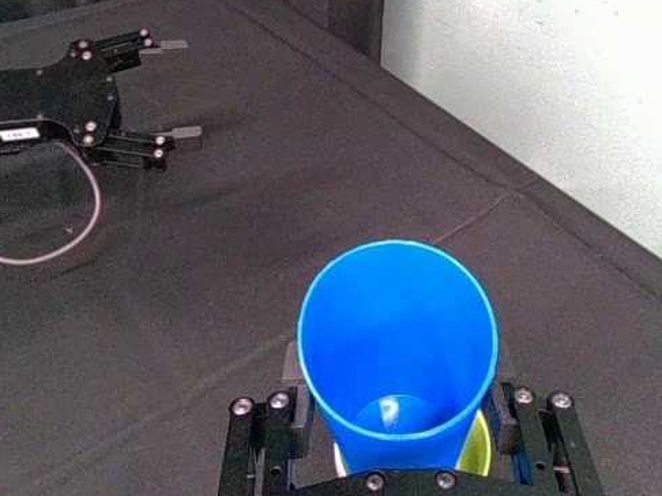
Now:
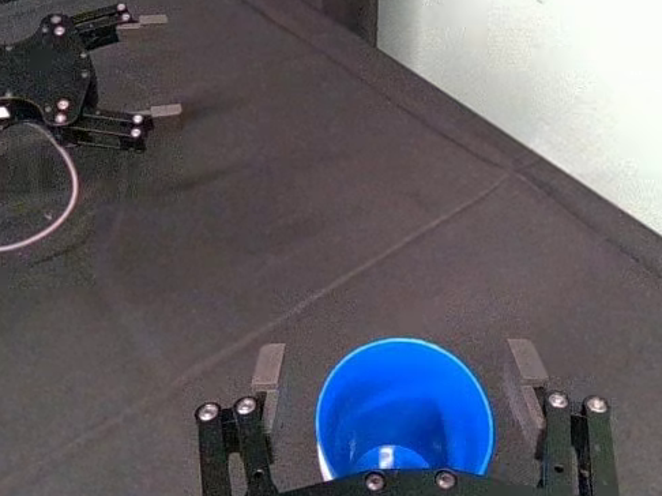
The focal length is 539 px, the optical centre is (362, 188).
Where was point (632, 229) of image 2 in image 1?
[626, 248]
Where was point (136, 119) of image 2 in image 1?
[159, 140]
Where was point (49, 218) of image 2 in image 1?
[72, 232]
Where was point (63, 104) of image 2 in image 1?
[90, 126]
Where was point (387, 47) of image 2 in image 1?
[390, 65]
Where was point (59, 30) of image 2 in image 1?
[86, 55]
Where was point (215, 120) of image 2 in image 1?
[228, 137]
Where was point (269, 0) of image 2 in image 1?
[278, 19]
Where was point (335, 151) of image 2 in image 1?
[343, 169]
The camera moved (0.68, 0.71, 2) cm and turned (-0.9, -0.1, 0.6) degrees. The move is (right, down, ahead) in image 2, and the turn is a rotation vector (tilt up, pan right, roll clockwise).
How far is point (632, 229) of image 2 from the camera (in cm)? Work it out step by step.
Same point in image 1: (626, 248)
Lens distortion: small
Without the rotation = (626, 248) rotated by (0.9, 0.1, -0.6) degrees = (627, 237)
Shift in y = 237 - 229 = 8 px, too small to triangulate
Estimated depth ~ 39.8 cm
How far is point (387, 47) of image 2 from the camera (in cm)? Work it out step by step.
Same point in image 1: (390, 65)
Lens distortion: small
Without the rotation = (390, 65) rotated by (0.9, 0.1, -0.6) degrees = (390, 56)
Shift in y = 56 - 47 = 9 px, too small to triangulate
Estimated depth ~ 103.3 cm
